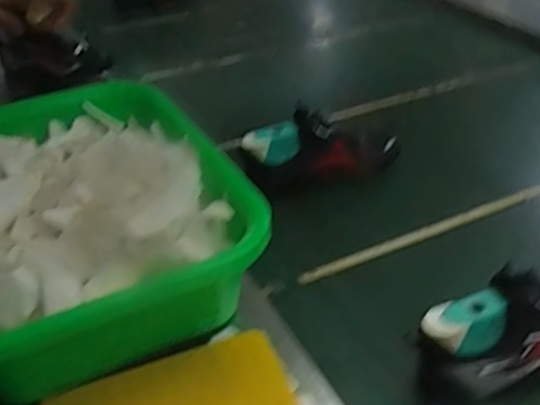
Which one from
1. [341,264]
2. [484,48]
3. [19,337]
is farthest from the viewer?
[484,48]

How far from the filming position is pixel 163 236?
0.539 metres

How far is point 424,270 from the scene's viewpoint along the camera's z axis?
2.249 ft

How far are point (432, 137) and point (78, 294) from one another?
575 mm

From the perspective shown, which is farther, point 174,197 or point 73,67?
point 73,67

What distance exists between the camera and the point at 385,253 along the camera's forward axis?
71.4 centimetres

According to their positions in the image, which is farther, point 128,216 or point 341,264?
point 341,264

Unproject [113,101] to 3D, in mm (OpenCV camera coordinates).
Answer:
(-207, -134, 810)

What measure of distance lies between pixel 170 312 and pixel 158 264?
4.9cm

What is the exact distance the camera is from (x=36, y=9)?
105.6 cm

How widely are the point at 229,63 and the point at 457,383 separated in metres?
0.886

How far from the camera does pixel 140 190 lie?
58.2cm

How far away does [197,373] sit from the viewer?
0.514 metres

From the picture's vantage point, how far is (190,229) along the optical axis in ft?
1.838

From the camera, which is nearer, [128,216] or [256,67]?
[128,216]

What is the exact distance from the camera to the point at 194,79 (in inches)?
47.38

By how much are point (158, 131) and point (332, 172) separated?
0.786 feet

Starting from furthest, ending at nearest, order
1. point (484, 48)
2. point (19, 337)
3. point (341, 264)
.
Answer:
point (484, 48) > point (341, 264) > point (19, 337)

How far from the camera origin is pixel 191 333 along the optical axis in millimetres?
543

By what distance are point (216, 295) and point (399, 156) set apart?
16.54 inches

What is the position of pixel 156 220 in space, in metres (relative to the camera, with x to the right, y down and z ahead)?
(-0.100, 0.016, 0.541)

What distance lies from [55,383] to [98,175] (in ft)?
0.684

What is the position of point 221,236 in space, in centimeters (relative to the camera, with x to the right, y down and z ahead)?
(-4.5, 3.2, 57.7)
